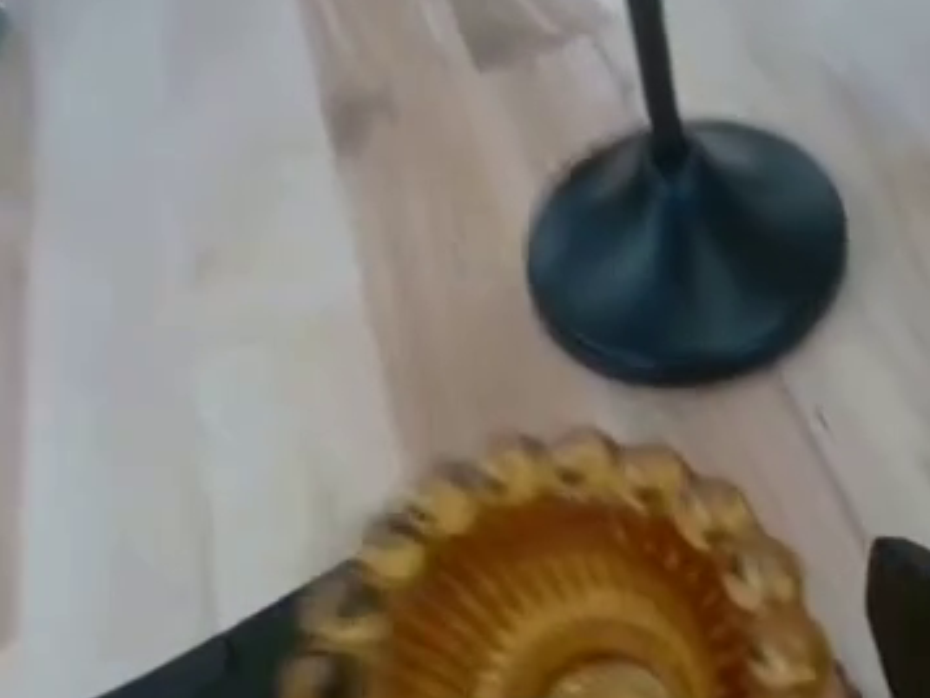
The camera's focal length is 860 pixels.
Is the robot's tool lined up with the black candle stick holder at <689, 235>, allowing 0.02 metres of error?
no
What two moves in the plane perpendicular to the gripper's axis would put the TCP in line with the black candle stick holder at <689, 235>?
right by 0.012 metres / up by 0.032 metres
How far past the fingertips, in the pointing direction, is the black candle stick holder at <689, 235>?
0.071 metres
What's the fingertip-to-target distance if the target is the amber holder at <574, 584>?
0.027 metres
